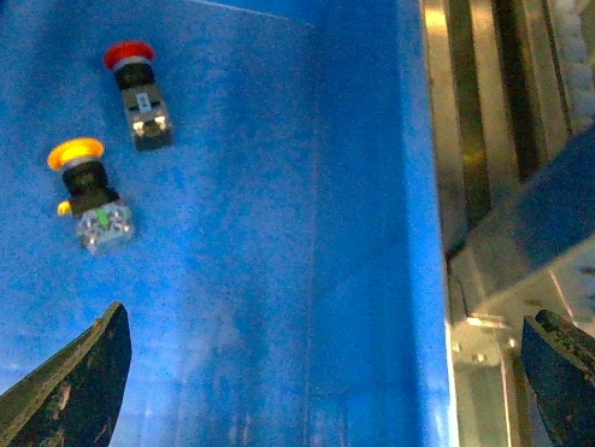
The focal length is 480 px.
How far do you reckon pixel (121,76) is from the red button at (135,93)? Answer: They're about 2.1 cm apart.
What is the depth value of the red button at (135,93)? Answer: Close to 35.0 cm.
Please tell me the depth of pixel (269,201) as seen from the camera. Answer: 38.1 cm.
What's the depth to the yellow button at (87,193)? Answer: Roughly 32.2 cm from the viewpoint.
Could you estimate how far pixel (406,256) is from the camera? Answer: Around 21.7 cm.
